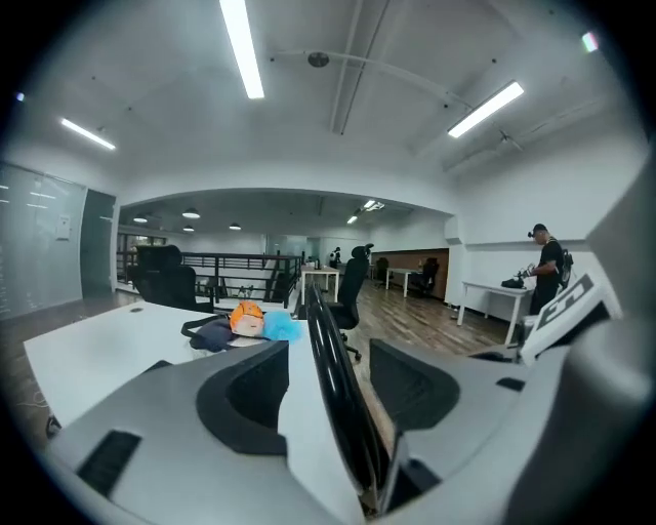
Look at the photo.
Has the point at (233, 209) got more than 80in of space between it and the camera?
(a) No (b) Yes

(b)

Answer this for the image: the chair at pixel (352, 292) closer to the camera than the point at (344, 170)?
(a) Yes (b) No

(a)

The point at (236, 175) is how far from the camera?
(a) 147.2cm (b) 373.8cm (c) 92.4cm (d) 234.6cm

(d)

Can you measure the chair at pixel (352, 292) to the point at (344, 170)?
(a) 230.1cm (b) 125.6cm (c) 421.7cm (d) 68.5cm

(a)

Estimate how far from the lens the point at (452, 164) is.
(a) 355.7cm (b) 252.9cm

(b)

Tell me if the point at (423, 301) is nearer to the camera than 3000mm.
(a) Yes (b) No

(b)

